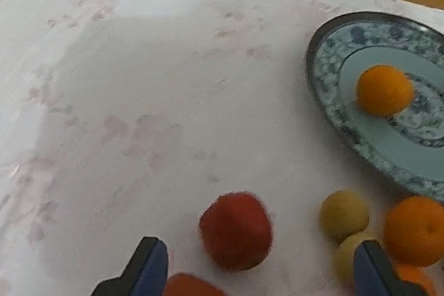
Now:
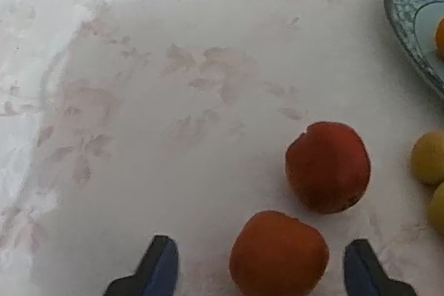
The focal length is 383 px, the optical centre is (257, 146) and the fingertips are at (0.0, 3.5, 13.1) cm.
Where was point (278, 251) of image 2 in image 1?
out of view
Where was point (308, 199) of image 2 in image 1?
[218, 260]
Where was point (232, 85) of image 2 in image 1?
[160, 153]
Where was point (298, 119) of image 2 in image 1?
[217, 183]
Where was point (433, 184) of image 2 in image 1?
[339, 238]
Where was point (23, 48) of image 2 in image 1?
out of view
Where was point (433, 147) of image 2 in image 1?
[337, 207]
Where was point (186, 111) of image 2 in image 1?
[120, 180]
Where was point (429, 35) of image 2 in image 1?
[352, 86]
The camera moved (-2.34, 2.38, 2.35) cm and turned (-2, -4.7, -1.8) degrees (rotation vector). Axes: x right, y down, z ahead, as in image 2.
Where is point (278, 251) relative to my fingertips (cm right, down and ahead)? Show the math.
Match in image 1: out of view, so can't triangulate
Depth: about 11.1 cm
Right of the camera = (x - centre x) * depth / focal length = (278 - 257) * 11.1 / 383 = 0.6 cm
Down from the camera = (y - centre y) * depth / focal length = (251 - 146) * 11.1 / 383 = 3.0 cm
From the fingertips = (right, down, depth) - fingertips = (0.6, 3.0, 11.1) - (0.0, 3.5, 13.1) = (0.6, -0.5, -2.0) cm
Between the fingers? yes
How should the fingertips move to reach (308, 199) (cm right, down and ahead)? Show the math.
Match in image 1: (218, 260)
Lens distortion: small
Corrected for the turn = (218, 260) rotated by (2, 4.7, 1.8) degrees = (246, 244)
Parallax in x = 246 - 308 = -62 px
Pixels from centre = 246 - 257 = -11 px
Depth = (focal length * move right - pixels from centre * move ahead) / parallax = (383 * (-2.34) - (-11) * 2.35) / (-62) = (-896.22 - (-25.85)) / (-62) = -870.37 / (-62) = 14.0 cm
Right of the camera = (x - centre x) * depth / focal length = (308 - 257) * 14.0 / 383 = 1.9 cm
Down from the camera = (y - centre y) * depth / focal length = (199 - 146) * 14.0 / 383 = 1.9 cm
From the fingertips = (right, down, depth) - fingertips = (1.9, 1.9, 14.0) - (0.0, 3.5, 13.1) = (1.9, -1.6, 0.9) cm
Between the fingers? maybe
